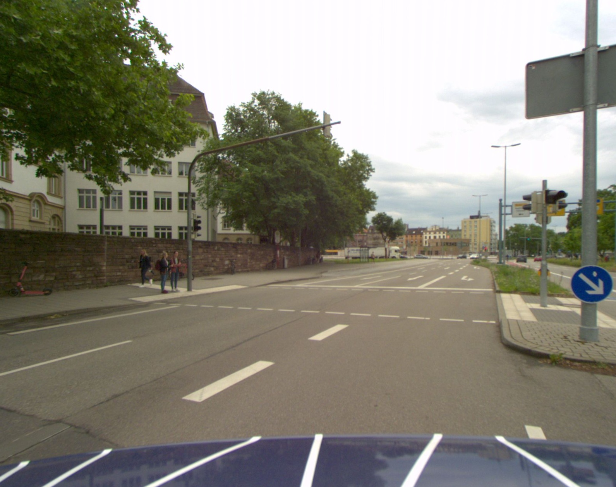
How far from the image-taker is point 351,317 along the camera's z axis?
906 centimetres

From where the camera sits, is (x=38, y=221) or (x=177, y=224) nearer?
(x=38, y=221)

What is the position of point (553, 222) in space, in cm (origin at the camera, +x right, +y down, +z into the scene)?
(650, -54, 915)

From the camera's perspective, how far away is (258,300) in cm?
1309

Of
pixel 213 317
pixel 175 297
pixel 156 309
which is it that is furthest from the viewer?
pixel 175 297

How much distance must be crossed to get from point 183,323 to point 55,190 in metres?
33.0

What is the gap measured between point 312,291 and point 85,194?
30.3 m

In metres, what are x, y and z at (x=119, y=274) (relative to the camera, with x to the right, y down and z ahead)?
(-8.61, 1.45, 16.35)

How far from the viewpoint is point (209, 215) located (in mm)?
37108

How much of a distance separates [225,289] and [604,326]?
551 inches

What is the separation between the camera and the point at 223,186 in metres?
29.5

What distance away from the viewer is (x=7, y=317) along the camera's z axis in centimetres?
962

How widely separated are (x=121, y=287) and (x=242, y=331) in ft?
36.5

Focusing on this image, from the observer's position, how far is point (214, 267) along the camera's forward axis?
23417 millimetres

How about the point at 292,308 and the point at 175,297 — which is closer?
the point at 292,308

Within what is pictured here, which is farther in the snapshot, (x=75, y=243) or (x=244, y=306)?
(x=75, y=243)

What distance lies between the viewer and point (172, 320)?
30.5 ft

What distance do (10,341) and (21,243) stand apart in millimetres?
6786

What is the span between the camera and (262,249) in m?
30.4

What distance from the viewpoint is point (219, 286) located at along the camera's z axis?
17947mm

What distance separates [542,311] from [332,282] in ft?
39.0

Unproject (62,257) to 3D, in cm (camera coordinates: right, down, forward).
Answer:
(-946, 55, 1394)

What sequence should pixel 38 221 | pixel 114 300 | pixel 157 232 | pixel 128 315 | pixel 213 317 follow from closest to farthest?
pixel 213 317, pixel 128 315, pixel 114 300, pixel 38 221, pixel 157 232
